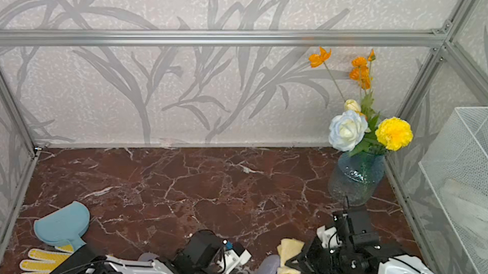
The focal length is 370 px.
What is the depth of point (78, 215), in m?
1.061
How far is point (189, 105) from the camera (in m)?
1.164
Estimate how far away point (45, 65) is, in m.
1.042
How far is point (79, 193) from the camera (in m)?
1.124
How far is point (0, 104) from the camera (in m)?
1.097
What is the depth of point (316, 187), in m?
1.130
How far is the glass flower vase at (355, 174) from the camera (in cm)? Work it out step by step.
True size ≈ 12.1 cm
Opposite edges: (334, 163), (376, 184)
Size in pixels = √((376 − 334)² + (184 − 163)²) = 47 px
Depth = focal length × true size / size in pixels = 370 × 12.1 / 47 = 95.3 cm
